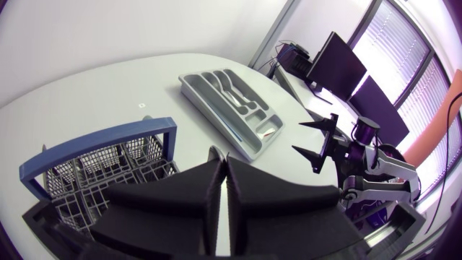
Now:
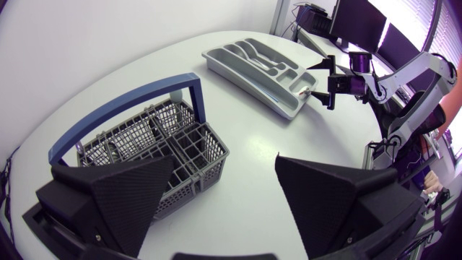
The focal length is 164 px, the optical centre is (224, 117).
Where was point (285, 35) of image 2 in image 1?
[263, 68]
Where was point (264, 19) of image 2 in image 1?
[247, 48]
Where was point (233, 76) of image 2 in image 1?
[204, 108]
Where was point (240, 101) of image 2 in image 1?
[206, 134]
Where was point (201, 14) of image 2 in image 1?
[188, 32]
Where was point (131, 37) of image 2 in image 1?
[115, 38]
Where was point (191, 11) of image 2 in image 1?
[180, 27]
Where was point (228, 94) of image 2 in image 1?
[195, 124]
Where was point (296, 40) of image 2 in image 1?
[271, 75]
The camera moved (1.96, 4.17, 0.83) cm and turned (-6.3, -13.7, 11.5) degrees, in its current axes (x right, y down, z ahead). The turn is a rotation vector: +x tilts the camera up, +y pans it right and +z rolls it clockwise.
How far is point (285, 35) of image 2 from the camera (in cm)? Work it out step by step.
Same point in image 1: (263, 68)
Lens distortion: too large to triangulate
Depth: about 138.1 cm
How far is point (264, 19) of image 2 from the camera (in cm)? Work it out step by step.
Same point in image 1: (247, 48)
Lens distortion: too large to triangulate
Depth: about 112.6 cm
